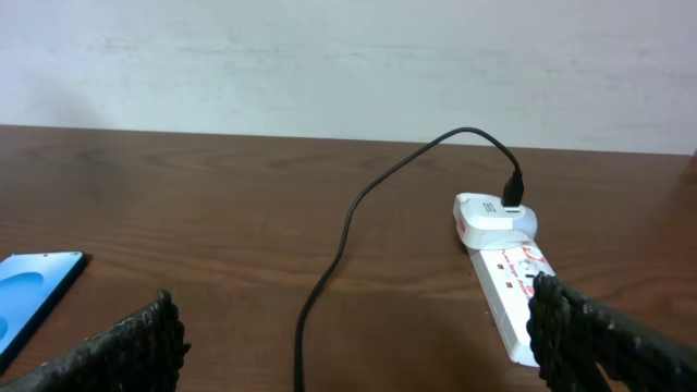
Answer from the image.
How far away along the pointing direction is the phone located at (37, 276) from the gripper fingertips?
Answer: 18.1 cm.
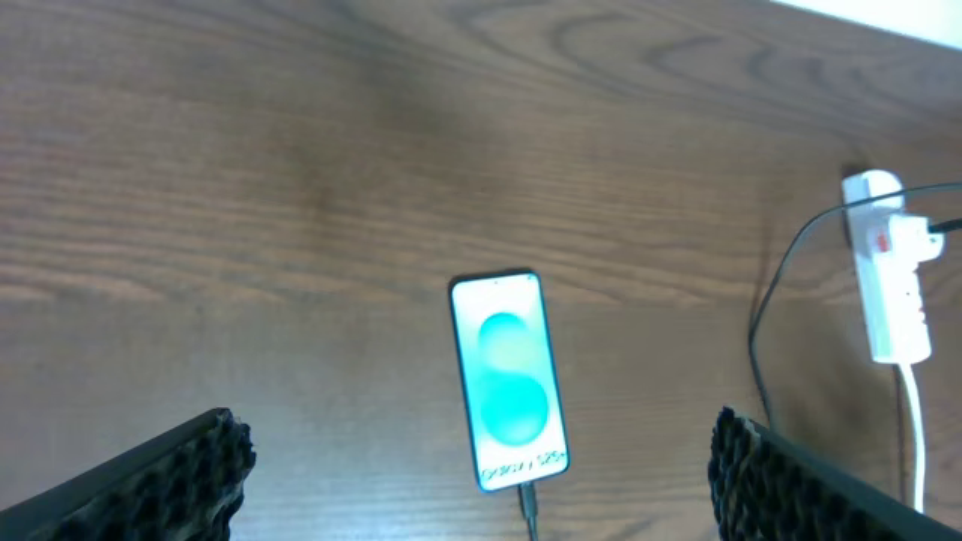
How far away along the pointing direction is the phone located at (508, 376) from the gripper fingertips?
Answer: 22.9 cm.
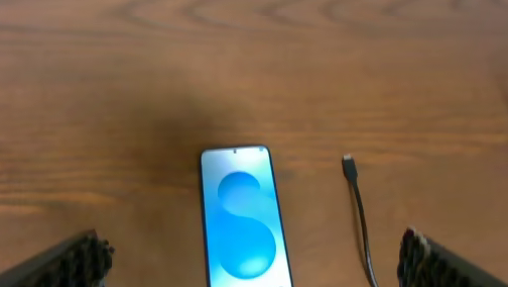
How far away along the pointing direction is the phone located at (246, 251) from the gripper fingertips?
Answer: 15.2 cm.
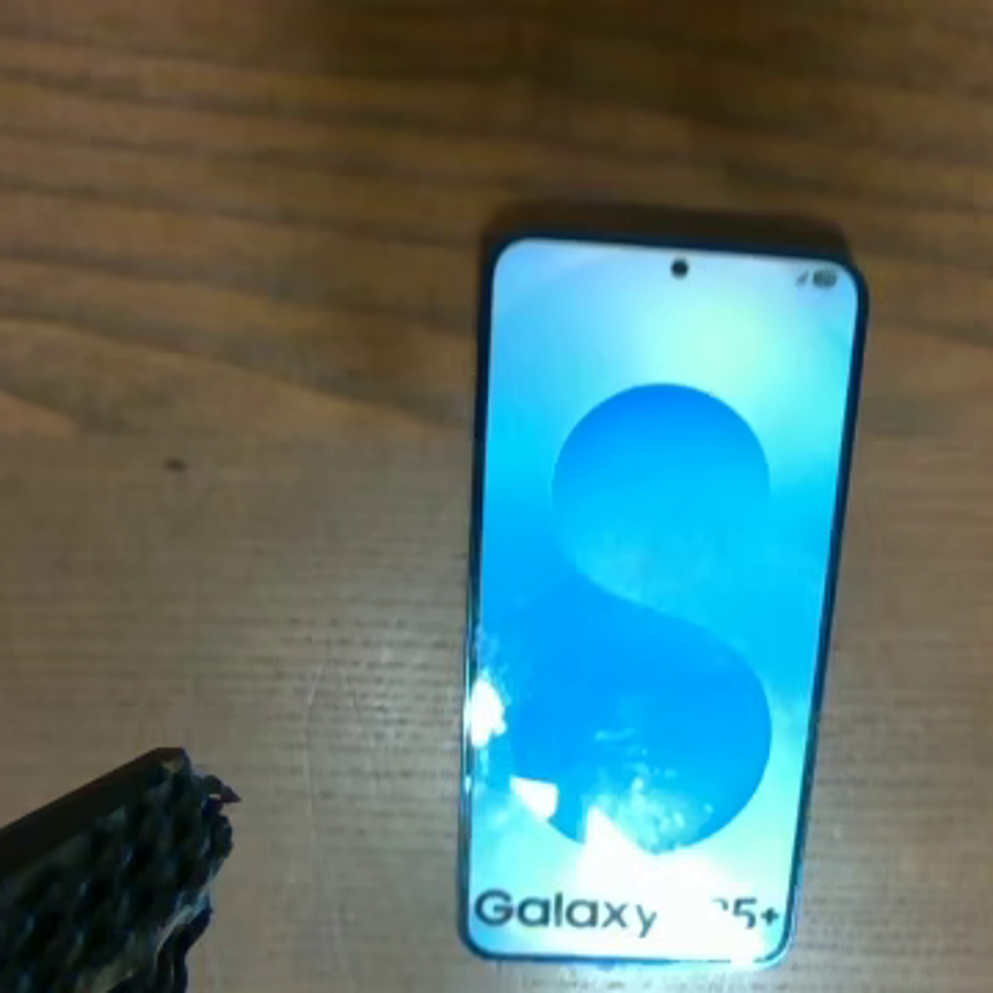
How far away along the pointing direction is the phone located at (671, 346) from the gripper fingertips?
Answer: 9.8 cm.
